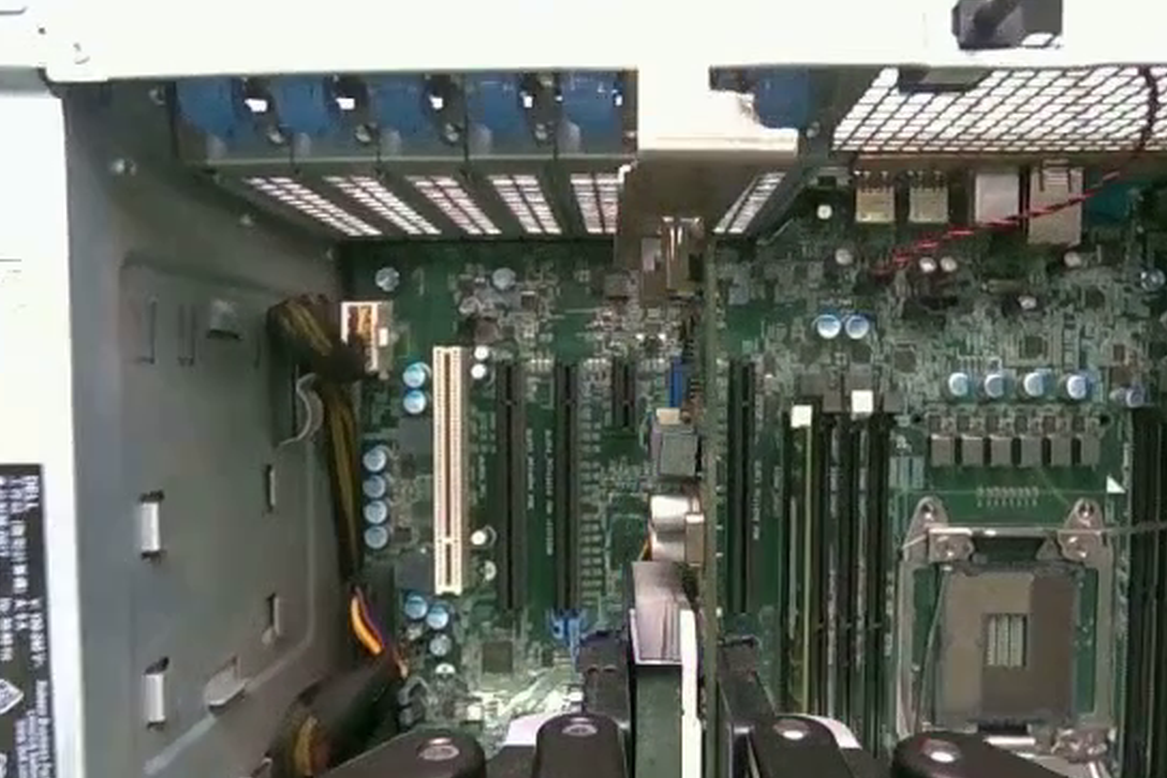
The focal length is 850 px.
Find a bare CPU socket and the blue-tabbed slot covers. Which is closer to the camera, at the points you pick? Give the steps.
Bare CPU socket: at (1002, 633), depth ≈ 29.9 cm
Blue-tabbed slot covers: at (397, 110), depth ≈ 18.0 cm
Compare the depths: 18.0 < 29.9
Answer: blue-tabbed slot covers
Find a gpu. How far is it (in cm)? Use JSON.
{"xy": [666, 609], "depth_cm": 14.5}
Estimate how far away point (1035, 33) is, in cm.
14.9
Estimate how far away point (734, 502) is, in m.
0.30
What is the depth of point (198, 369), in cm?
20.6
